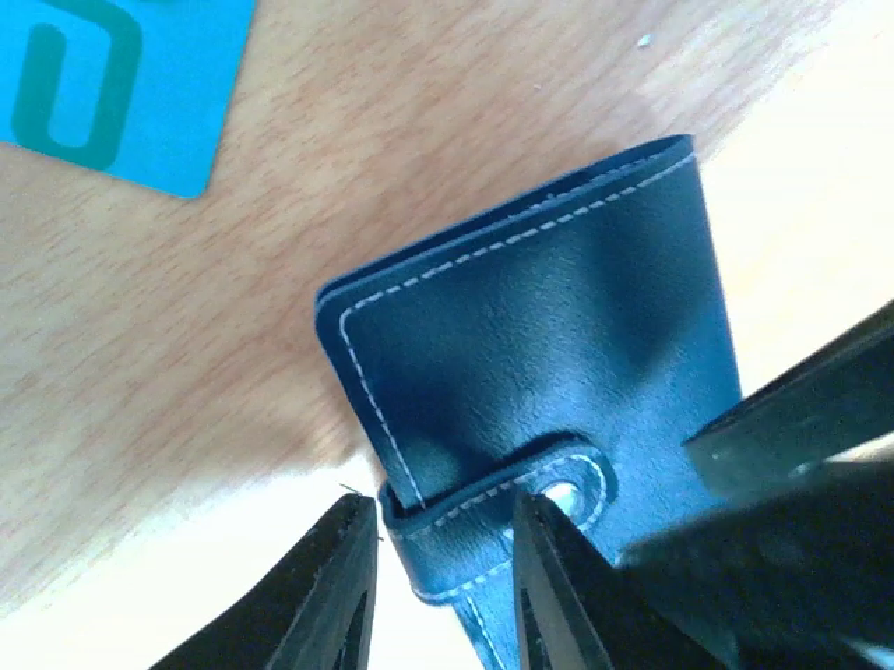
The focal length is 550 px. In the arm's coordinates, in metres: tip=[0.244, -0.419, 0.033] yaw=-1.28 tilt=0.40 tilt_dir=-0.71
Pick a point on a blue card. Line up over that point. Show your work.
Blue card: pixel (116, 87)
Spot straight below the gripper: (445, 522)
Gap right in the image ≈ -0.047 m
Gap up in the image ≈ 0.071 m
Image right, in the arm's axes = (cos(yaw), sin(yaw)) = (cos(-1.28), sin(-1.28)) = (0.287, -0.958)
Image up, in the arm's axes = (-sin(yaw), cos(yaw)) = (0.958, 0.287)
Move = gap right * image right + gap up * image up = -0.047 * (0.287, -0.958) + 0.071 * (0.958, 0.287) = (0.055, 0.065) m
Target = tip + move = (0.244, -0.419) + (0.055, 0.065) = (0.299, -0.354) m
Distance to move = sqrt(0.055^2 + 0.065^2) = 0.085 m
Lined up before the move (within 0.02 m)? 0.085 >= 0.02, so no
